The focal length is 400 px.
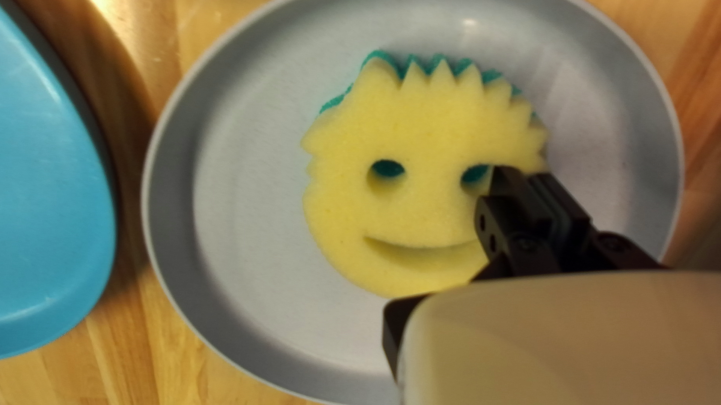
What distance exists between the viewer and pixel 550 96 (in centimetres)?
17.6

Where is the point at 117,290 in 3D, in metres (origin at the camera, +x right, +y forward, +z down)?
(-0.139, 0.232, 0.052)

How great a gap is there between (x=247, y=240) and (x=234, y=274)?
0.025m

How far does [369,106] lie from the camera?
138 millimetres

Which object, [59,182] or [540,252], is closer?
[540,252]

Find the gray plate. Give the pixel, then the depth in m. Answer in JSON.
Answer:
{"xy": [248, 195], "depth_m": 0.198}

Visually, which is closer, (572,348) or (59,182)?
(572,348)

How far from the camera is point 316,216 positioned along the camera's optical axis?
158mm

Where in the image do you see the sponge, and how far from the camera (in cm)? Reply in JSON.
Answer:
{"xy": [428, 127], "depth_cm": 14.1}

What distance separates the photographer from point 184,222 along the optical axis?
19.9cm

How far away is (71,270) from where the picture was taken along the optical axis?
0.217 meters

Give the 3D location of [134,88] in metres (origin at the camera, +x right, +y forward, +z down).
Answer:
(-0.096, 0.173, -0.049)

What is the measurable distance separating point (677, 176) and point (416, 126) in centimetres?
12.5

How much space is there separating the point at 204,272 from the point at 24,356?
0.504ft

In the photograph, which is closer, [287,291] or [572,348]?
[572,348]

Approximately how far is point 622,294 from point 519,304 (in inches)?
0.78

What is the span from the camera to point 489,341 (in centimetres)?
6.8

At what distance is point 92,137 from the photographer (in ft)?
0.522

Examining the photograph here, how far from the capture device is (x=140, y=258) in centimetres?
22.0
